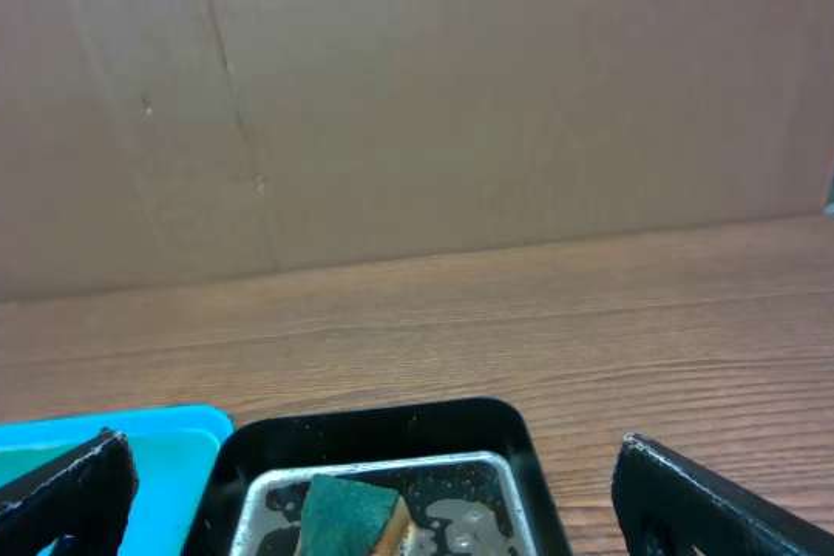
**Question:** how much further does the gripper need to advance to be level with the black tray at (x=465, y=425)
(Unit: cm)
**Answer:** 17.9 centimeters

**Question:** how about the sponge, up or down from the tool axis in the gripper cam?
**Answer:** down

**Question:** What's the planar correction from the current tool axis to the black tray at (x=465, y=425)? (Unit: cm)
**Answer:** right: 5.9 centimeters and down: 14.8 centimeters

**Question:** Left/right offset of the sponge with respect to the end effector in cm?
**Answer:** left: 0.8 centimeters

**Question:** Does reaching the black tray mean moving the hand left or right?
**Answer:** right

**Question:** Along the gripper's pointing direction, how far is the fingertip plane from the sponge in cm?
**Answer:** 11.3 centimeters

